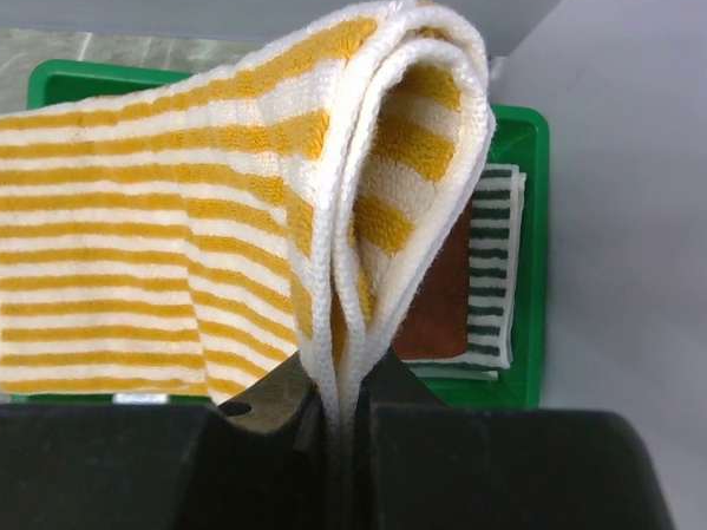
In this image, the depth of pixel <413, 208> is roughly 102 mm.
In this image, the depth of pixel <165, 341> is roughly 215 mm.
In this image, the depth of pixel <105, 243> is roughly 217 mm.
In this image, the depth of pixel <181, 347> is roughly 214 mm.
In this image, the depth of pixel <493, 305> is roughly 372 mm.
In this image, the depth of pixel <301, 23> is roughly 366 mm.
